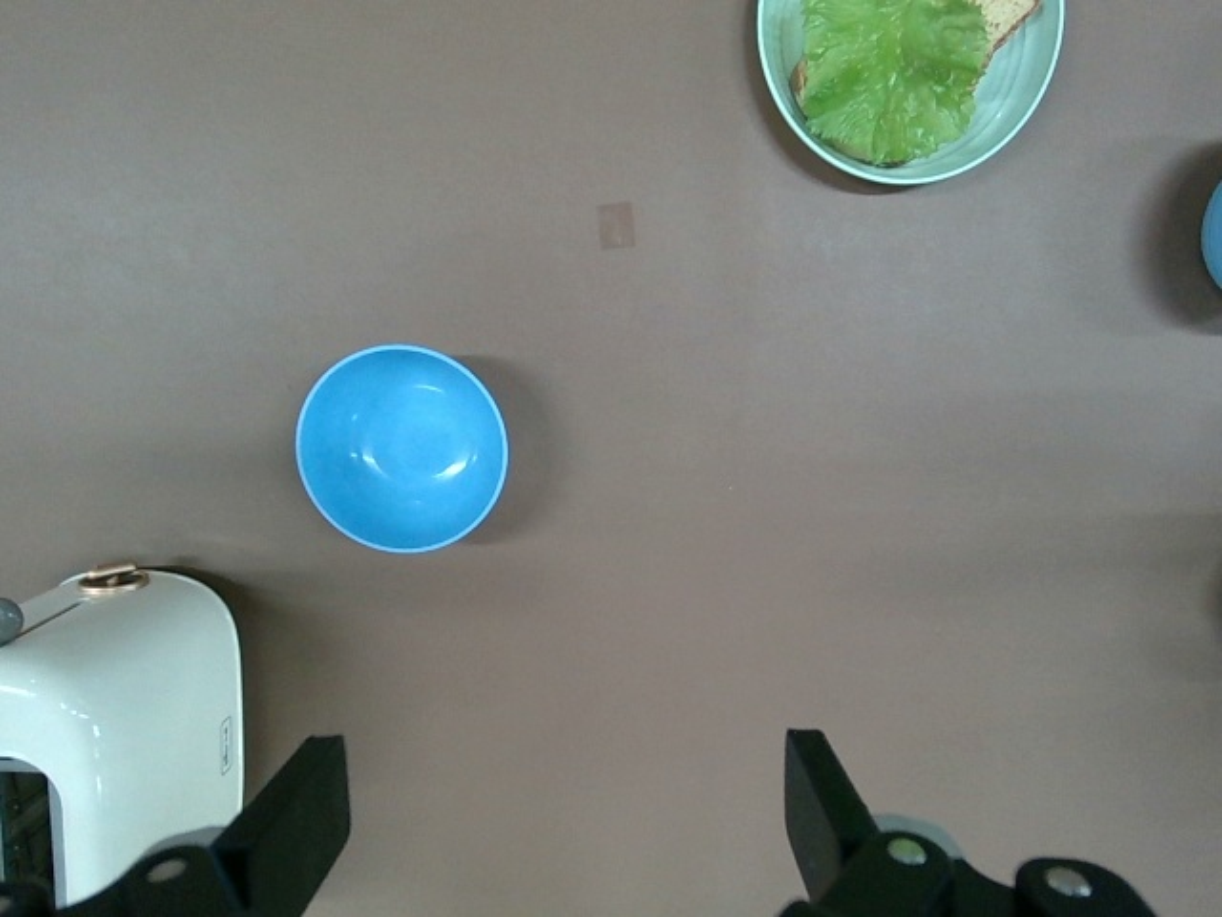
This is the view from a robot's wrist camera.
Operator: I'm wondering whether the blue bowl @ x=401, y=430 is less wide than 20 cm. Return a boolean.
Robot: True
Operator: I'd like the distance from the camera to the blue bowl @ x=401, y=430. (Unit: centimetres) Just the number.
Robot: 51.6
